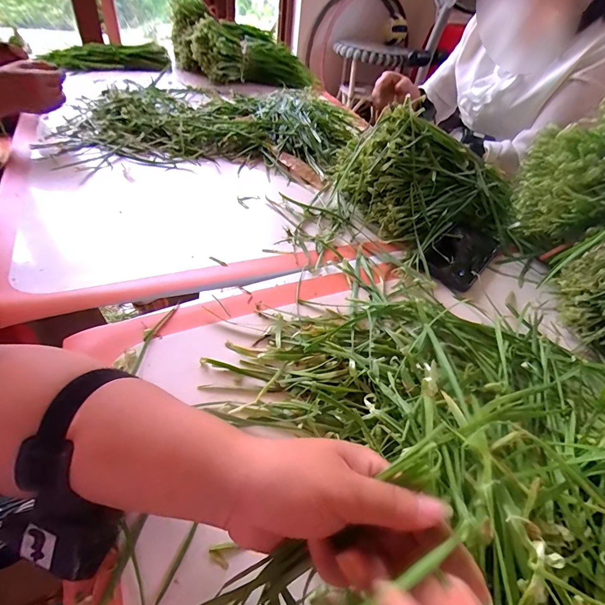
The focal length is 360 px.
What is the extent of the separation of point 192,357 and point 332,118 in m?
0.781

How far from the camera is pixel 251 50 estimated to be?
1.080 m

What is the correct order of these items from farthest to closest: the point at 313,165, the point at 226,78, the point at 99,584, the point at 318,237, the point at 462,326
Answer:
the point at 226,78
the point at 313,165
the point at 318,237
the point at 462,326
the point at 99,584

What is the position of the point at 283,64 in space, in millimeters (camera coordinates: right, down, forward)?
(-60, -749, 1142)

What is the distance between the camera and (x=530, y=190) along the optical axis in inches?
21.59

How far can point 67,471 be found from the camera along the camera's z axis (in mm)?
229

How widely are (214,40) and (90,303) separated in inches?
36.41

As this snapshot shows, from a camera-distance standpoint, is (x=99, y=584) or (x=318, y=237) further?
(x=318, y=237)

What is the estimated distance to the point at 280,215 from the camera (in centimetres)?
62.9

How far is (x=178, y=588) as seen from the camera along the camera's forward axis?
0.800ft

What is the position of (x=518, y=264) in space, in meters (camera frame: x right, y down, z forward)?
(0.333, -0.059, 0.560)

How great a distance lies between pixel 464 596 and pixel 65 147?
88.9cm

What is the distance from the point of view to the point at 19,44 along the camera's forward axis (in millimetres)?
870

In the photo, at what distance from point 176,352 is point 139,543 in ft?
0.559

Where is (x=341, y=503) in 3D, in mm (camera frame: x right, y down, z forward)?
(20, 104, 189)

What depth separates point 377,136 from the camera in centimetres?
58.2

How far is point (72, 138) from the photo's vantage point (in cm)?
75.3

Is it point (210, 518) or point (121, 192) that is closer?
point (210, 518)

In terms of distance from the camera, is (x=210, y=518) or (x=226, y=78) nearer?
(x=210, y=518)

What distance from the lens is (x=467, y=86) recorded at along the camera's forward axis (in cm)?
87.5

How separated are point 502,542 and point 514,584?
2.1cm

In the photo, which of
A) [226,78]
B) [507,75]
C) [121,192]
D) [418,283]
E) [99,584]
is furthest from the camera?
[226,78]

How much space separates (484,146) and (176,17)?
3.509ft
